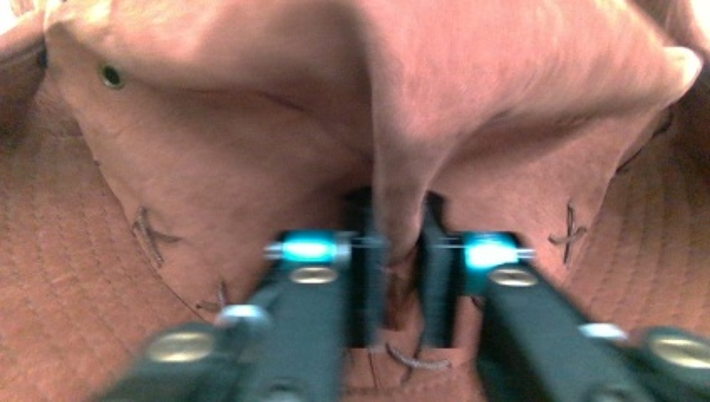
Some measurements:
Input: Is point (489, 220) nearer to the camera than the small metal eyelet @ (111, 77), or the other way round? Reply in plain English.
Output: Between the small metal eyelet @ (111, 77) and point (489, 220), the one more in the foreground is the small metal eyelet @ (111, 77).
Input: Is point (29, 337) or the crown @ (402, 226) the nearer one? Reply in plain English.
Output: Comparing point (29, 337) and the crown @ (402, 226), the smaller distance from the camera belongs to the crown @ (402, 226).
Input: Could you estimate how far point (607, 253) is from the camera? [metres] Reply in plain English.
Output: From where the picture was taken, point (607, 253) is about 0.170 m away.
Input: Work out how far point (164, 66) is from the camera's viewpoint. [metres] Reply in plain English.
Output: Along the camera's viewing axis, point (164, 66) is 0.090 m out.
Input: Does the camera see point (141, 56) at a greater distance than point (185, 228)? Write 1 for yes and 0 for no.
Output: 0
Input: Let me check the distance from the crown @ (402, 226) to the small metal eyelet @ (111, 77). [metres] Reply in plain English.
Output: Between the crown @ (402, 226) and the small metal eyelet @ (111, 77), the distance is 0.097 m.
